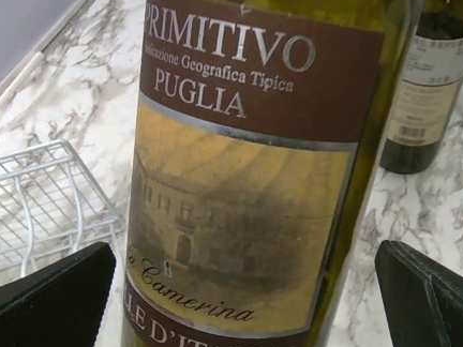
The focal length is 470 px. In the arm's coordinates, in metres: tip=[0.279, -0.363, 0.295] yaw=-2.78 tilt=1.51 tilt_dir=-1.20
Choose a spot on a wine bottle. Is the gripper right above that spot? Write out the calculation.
Wine bottle: at (457, 0)
Going straight down, the gripper lands at: (244, 252)
Offset right in the image ≈ 0.140 m
Offset up in the image ≈ 0.240 m
Image right, in the arm's axes = (cos(yaw), sin(yaw)) = (cos(-2.78), sin(-2.78)) = (-0.935, -0.354)
Image up, in the arm's axes = (-sin(yaw), cos(yaw)) = (0.354, -0.935)
Move = offset right · image right + offset up · image up = 0.140 · (-0.935, -0.354) + 0.240 · (0.354, -0.935) = (-0.046, -0.274) m
Goal = tip + move = (0.279, -0.363) + (-0.046, -0.274) = (0.233, -0.637) m
Length of the move = √((-0.046)² + (-0.274)²) = 0.278 m
Lined up (within 0.02 m)? 0.278 ≥ 0.02, so no
